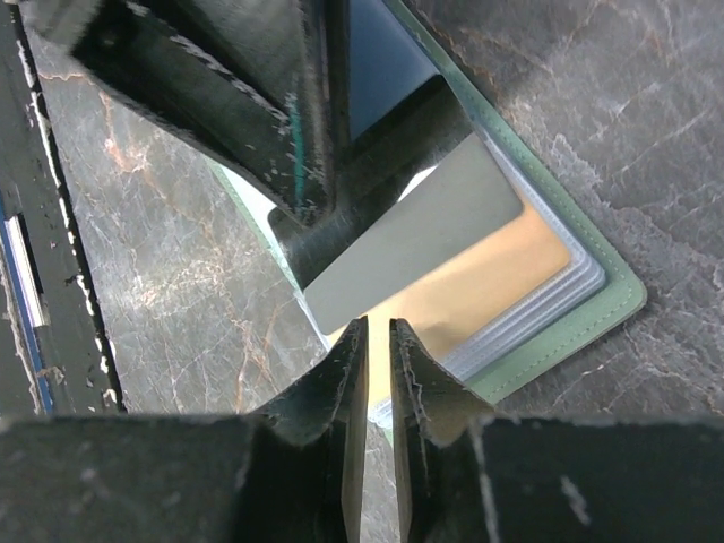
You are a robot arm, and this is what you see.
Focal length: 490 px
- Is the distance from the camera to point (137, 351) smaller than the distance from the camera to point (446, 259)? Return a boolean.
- False
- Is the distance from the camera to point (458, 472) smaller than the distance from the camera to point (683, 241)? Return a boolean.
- True
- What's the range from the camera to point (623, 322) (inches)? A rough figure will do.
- 6 inches
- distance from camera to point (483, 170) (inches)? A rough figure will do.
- 6 inches
